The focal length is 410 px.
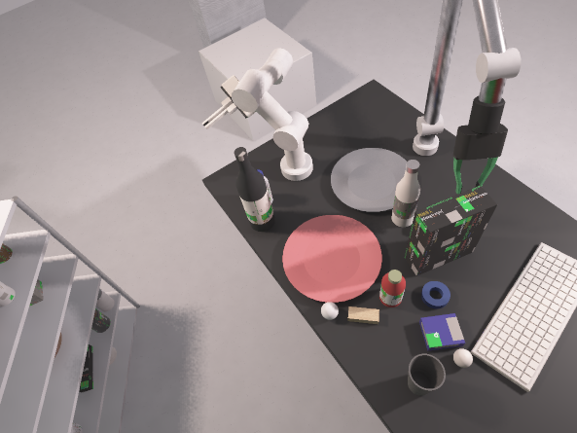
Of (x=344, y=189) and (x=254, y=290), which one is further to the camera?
(x=254, y=290)

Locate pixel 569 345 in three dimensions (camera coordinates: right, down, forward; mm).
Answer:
(628, 289, 918)

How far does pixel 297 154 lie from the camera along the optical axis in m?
1.205

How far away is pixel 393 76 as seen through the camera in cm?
270.7

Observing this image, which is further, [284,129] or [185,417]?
[185,417]

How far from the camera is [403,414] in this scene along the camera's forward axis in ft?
2.897

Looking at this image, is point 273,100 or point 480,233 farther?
point 273,100

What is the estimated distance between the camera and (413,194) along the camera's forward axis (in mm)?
1018

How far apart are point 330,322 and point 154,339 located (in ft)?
3.900

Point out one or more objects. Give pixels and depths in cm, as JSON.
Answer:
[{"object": "bottle", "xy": [392, 288], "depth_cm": 93.9}, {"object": "block", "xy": [363, 315], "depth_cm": 99.2}, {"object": "plate", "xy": [332, 258], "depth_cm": 110.7}]

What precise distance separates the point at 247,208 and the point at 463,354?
62.5 cm

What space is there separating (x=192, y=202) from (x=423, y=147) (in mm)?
1453

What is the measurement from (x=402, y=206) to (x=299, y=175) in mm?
340

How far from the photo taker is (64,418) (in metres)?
1.388

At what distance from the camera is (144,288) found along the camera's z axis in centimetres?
205.3

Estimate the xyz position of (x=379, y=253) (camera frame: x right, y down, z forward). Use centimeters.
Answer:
(24.2, 9.8, 108.0)

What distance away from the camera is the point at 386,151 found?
127.3 centimetres

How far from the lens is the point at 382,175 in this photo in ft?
4.074
